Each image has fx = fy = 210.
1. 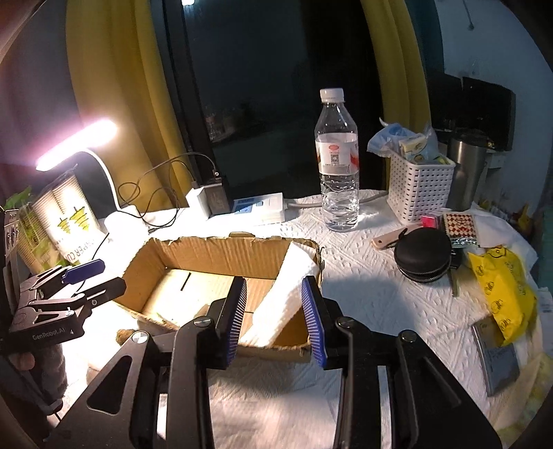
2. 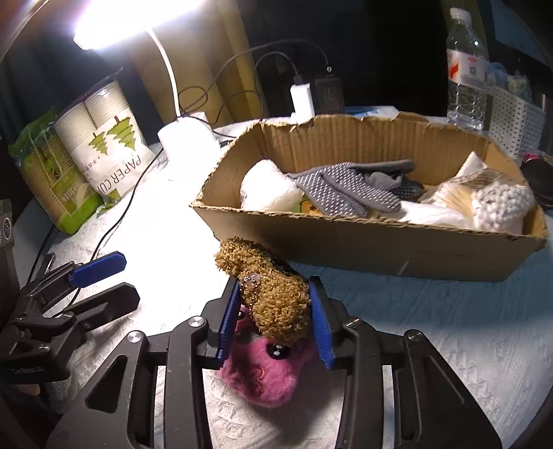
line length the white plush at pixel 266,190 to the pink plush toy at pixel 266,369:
117 millimetres
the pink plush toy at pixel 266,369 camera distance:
89 millimetres
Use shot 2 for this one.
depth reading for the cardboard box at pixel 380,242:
102 millimetres
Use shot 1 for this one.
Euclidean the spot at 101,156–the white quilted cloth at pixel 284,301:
619 millimetres
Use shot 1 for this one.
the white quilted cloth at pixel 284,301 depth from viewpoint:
198 millimetres
